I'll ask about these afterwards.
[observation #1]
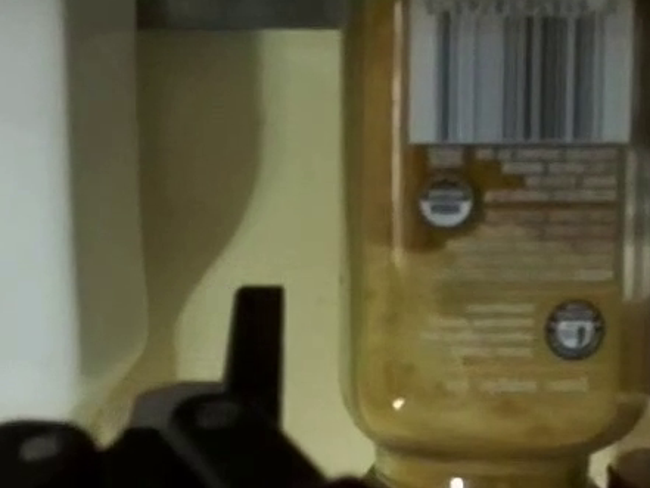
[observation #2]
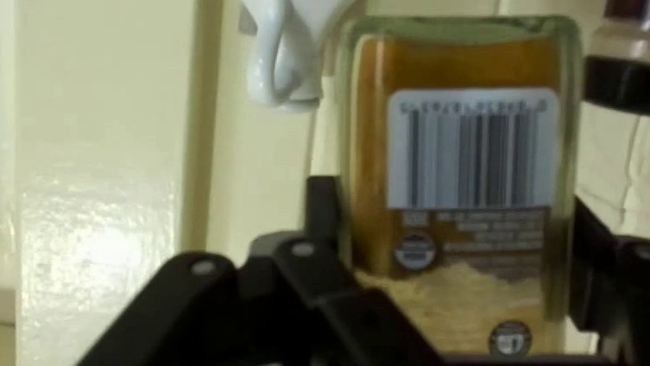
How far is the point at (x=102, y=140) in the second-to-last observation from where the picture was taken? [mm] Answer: 194 mm, roughly.
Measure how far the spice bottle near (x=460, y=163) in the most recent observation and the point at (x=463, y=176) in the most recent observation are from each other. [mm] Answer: Somewhere around 3 mm.
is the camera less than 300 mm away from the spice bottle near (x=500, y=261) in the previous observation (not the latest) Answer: yes
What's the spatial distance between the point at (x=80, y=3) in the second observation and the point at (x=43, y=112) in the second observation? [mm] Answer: roughly 58 mm
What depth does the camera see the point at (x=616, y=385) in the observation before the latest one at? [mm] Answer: Around 177 mm.
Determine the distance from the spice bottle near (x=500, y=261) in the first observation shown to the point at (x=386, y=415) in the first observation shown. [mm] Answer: It's about 32 mm.
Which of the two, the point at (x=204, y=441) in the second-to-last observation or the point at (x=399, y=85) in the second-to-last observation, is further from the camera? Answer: The point at (x=399, y=85) in the second-to-last observation.
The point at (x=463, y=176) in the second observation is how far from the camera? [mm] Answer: Close to 129 mm.
